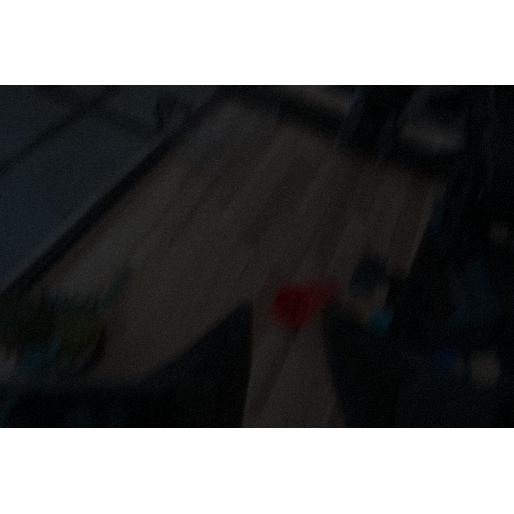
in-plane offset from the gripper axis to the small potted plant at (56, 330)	10.5in left, then 6.1in down
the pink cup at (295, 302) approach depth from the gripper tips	14.5in
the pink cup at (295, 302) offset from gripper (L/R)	1.6in right
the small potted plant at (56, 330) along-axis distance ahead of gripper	9.4in
